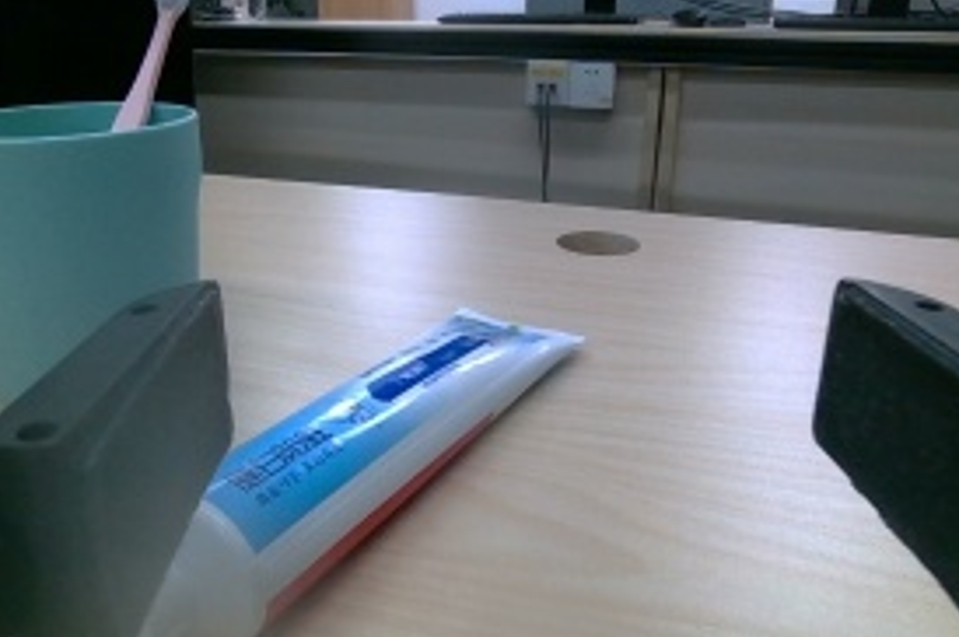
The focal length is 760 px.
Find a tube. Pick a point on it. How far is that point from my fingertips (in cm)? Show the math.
Where the fingertips would meet: pixel (517, 316), depth ≈ 11.2 cm
Tube: pixel (320, 474), depth ≈ 18.2 cm
Ahead = object depth - fingertip depth = 18.2 - 11.2 = 7.0 cm
Right of the fingertips ≈ -4.2 cm
Down from the fingertips ≈ 4.2 cm
Total distance = √(ahead² + right² + down²) = √(7.0² + (-4.2)² + 4.2²) = 9.2 cm
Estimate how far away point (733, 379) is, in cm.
29.3
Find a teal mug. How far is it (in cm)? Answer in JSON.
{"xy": [64, 197], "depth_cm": 22.0}
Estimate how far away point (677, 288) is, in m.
0.39
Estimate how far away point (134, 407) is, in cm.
7.0
